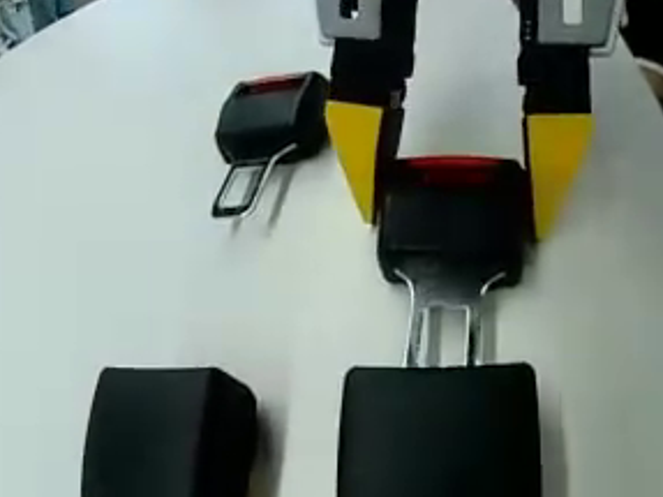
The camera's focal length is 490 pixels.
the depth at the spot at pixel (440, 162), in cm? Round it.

Approx. 17 cm

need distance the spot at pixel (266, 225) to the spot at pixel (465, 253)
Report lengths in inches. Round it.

Approx. 3 in

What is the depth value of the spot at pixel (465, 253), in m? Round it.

Approx. 0.15 m

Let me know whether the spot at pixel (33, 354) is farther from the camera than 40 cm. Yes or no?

No

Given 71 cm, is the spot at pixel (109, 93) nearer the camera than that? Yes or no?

Yes

